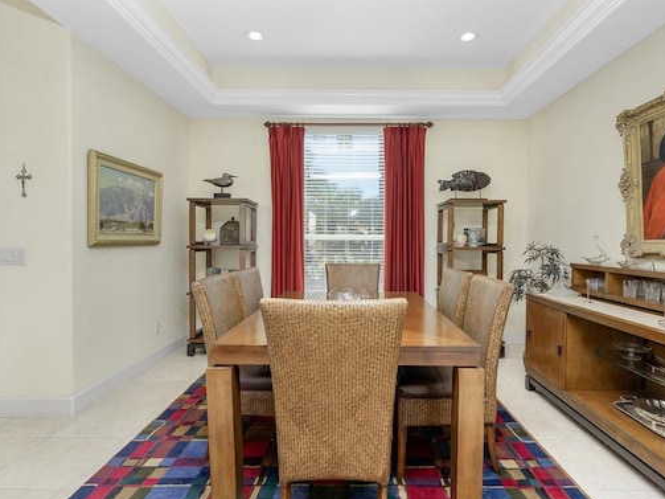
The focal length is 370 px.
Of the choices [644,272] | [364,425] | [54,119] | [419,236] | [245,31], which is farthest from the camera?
[419,236]

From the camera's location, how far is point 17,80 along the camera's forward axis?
2.64m

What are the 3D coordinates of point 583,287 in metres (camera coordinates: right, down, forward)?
(1.97, 0.30, 2.79)

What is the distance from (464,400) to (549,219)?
117 inches

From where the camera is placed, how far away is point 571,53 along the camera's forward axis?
2.72 m

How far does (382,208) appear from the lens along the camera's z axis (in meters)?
4.34

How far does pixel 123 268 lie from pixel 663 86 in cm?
417

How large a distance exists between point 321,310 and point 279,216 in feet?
10.3

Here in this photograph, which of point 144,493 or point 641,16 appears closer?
point 144,493

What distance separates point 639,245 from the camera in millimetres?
2458

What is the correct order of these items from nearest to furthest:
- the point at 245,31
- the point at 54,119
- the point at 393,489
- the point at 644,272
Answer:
the point at 393,489
the point at 644,272
the point at 54,119
the point at 245,31

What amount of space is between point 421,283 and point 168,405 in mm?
2673

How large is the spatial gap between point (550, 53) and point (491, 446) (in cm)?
288

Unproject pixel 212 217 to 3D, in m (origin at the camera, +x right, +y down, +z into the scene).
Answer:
(-1.36, -0.36, 4.39)

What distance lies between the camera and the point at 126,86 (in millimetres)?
3255

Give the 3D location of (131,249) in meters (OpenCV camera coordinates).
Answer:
(-1.73, 0.01, 3.35)

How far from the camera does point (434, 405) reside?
67.6 inches

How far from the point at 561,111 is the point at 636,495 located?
10.6 ft

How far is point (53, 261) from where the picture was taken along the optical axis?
2.63 m

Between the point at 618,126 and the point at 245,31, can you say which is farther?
the point at 245,31

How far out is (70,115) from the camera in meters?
2.63

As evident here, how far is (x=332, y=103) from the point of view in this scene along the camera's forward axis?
385 centimetres

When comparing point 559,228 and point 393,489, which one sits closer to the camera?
point 393,489
